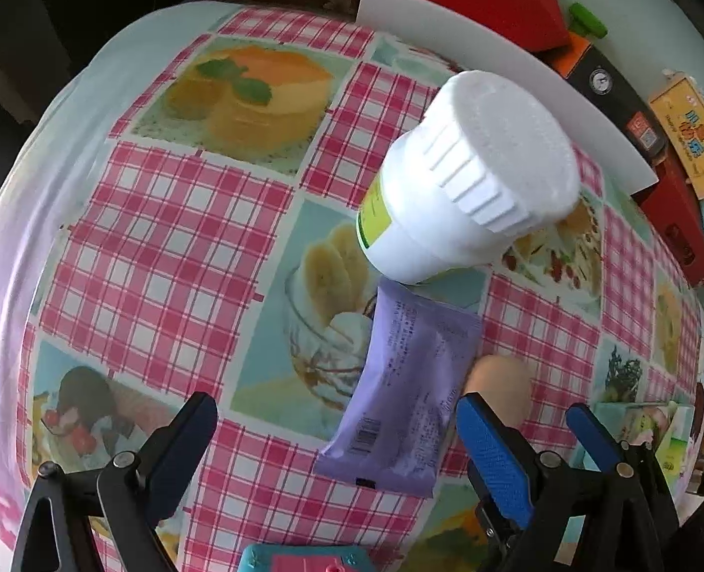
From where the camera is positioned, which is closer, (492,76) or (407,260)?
(492,76)

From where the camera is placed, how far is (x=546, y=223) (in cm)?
7.0

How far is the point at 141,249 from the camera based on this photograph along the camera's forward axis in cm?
13.3

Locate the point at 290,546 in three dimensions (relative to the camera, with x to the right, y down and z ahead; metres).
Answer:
(-0.031, 0.140, 0.119)

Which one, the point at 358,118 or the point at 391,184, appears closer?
the point at 391,184

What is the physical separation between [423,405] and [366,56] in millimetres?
240

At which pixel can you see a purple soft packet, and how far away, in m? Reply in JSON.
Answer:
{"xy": [406, 397], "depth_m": 0.135}

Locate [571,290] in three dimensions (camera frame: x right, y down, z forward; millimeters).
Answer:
(163, 0, 186)

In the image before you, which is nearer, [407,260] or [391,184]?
[391,184]

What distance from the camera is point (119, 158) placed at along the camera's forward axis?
0.137 metres

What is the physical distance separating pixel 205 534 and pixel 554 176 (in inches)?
8.70

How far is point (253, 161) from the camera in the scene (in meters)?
0.155

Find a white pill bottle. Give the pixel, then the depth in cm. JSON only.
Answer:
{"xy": [461, 182], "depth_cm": 7.1}

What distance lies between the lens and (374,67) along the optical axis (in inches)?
7.29

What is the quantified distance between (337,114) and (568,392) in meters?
0.245

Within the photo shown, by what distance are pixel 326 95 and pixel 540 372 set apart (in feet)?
0.748

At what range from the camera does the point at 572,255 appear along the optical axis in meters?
0.192

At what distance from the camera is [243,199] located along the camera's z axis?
0.495 ft

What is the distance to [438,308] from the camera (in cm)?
15.6
